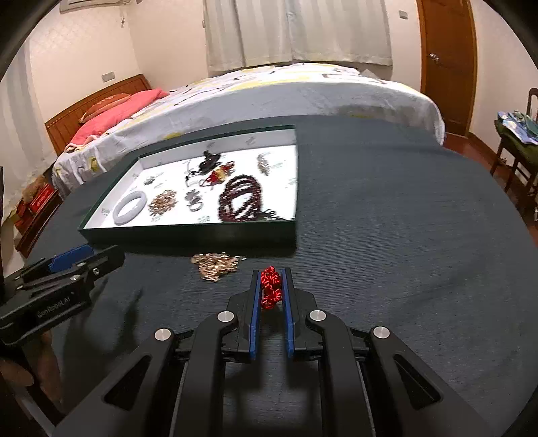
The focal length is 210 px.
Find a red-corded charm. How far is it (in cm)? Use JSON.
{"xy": [271, 281], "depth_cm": 11.9}
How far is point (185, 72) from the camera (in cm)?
154.4
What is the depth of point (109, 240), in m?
0.216
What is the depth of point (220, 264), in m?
0.176
